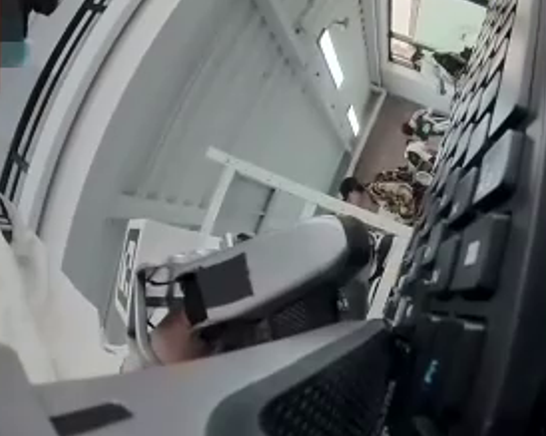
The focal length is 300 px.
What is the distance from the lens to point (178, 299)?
0.575ft

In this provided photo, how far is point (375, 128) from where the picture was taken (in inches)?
187.06

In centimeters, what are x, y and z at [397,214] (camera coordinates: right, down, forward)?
(90.9, -1.5, 214.3)

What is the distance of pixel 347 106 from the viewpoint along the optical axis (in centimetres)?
444.9

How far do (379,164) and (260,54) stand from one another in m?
2.744

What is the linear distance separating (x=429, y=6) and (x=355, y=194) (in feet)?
10.976

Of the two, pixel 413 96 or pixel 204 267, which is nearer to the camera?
pixel 204 267

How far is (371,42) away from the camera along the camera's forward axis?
13.950 feet

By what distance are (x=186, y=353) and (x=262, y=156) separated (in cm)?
378.6

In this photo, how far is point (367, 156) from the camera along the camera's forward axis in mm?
4788

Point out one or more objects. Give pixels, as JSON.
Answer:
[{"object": "keyboard", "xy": [507, 194]}]

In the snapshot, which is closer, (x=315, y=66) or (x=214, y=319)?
(x=214, y=319)

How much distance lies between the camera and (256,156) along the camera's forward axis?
3752 mm

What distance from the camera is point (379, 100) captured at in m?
4.677

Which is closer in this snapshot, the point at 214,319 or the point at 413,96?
the point at 214,319

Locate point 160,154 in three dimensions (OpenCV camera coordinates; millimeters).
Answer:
(-907, -473, 2536)

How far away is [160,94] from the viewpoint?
225.1cm

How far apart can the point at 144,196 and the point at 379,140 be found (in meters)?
3.654
